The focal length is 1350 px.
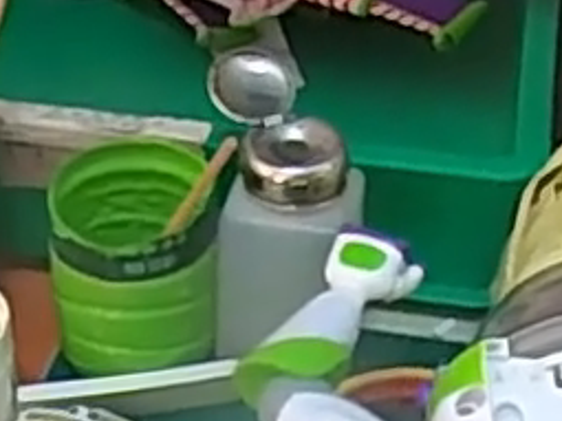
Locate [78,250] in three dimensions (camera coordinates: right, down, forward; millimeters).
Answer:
(-75, 15, 506)

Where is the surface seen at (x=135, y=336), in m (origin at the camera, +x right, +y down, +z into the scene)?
(-0.057, 0.049, 0.534)

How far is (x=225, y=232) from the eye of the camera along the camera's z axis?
0.51 metres

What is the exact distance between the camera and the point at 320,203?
51.6 centimetres

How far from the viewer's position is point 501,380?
40.8cm

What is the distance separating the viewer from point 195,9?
770 mm

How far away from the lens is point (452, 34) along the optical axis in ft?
2.34

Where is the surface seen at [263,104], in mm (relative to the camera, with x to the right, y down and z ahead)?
(-7, -41, 523)

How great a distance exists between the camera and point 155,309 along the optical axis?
522 millimetres

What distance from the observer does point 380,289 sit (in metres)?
0.46

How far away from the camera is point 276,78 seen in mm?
521

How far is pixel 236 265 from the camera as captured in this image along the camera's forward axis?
52.1 centimetres
